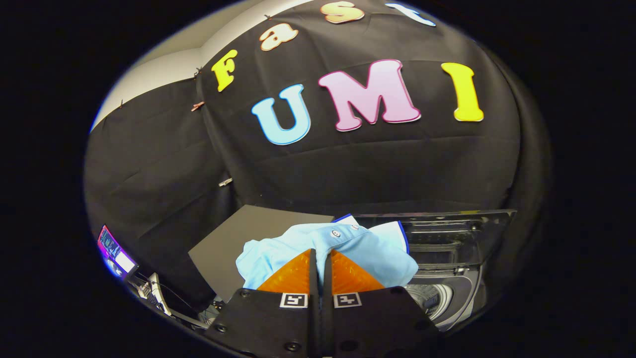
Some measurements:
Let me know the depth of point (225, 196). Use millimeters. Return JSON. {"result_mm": 1017}
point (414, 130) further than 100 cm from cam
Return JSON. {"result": false}
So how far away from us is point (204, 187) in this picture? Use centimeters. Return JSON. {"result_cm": 90.1}
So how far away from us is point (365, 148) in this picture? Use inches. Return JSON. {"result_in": 27.9}
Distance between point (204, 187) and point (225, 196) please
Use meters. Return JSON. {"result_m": 0.180}
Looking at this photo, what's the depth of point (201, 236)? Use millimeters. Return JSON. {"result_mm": 867}
